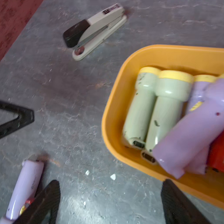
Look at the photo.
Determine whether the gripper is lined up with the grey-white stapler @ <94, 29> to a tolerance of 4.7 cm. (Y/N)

N

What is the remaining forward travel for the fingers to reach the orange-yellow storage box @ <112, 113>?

13 cm

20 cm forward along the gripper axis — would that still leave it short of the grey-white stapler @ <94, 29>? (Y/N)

Y

